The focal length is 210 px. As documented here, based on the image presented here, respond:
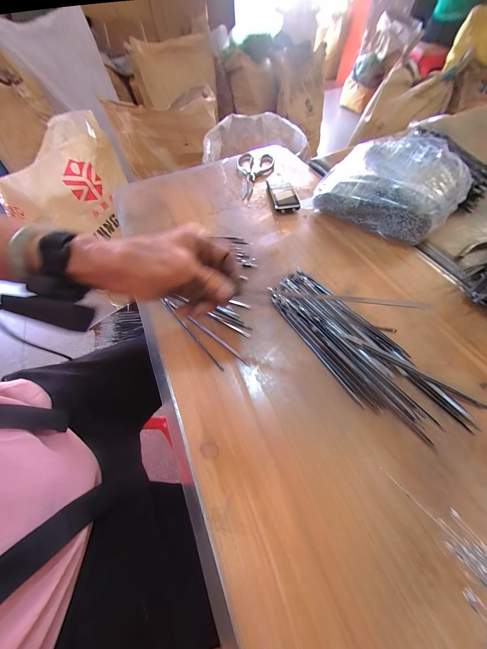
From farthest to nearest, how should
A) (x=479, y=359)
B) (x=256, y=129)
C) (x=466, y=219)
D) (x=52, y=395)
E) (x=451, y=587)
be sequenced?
(x=256, y=129), (x=466, y=219), (x=52, y=395), (x=479, y=359), (x=451, y=587)

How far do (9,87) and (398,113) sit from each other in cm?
205.4

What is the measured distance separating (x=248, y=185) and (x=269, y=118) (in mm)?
475

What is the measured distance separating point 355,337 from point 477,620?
24.9 centimetres

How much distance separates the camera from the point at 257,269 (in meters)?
0.370

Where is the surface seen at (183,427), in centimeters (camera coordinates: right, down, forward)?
(-7.2, 12.3, 25.2)

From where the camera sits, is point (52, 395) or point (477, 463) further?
point (52, 395)

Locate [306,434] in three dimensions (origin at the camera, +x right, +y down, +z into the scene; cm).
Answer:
(7.1, 12.6, 24.0)

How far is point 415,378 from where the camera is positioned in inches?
10.24

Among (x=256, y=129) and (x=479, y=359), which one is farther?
(x=256, y=129)

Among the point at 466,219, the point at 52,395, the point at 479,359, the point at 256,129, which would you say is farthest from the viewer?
the point at 256,129

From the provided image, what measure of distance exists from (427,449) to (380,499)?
7.6 centimetres

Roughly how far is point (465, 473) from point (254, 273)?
352 millimetres

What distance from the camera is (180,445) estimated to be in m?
0.242

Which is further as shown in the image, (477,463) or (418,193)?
(418,193)

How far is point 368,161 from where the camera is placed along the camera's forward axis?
0.424 m

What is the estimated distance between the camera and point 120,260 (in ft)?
0.605

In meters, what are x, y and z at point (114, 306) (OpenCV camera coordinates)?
(-0.686, -0.094, 1.120)

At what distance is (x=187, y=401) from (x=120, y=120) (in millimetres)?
1020

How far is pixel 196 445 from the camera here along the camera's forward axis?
0.241m

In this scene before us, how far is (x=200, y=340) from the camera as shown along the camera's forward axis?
305 mm

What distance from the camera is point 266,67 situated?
151.2 centimetres

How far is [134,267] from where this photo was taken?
0.183 m
